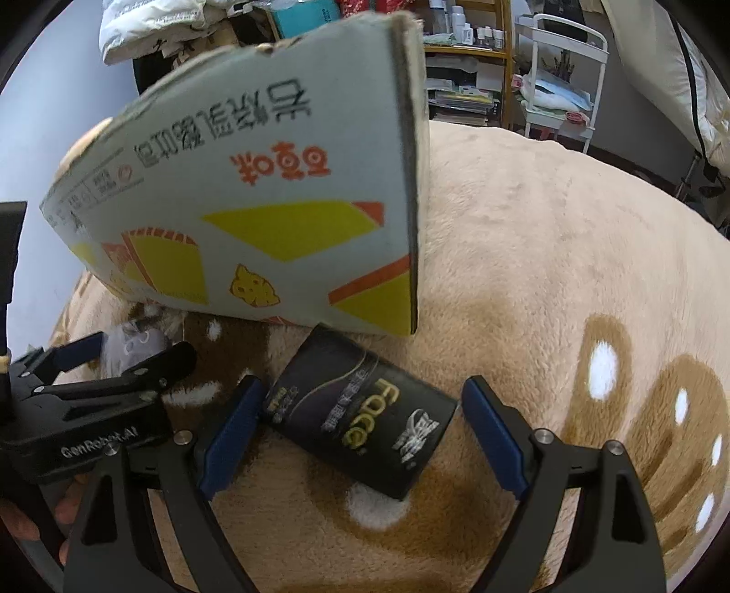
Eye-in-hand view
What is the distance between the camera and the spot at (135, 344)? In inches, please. about 5.1 inches
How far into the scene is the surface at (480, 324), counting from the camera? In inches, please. about 4.8 inches
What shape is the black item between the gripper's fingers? It looks roughly like a short cylinder.
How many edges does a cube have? 12 edges
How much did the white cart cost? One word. Unknown
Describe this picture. A gripper's two fingers are on either side of a black item with gold lettering, next to a printed cardboard box on a fluffy tan and brown blanket, with a shelf and a white cart in the background.
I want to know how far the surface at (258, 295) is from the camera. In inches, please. about 4.3 inches
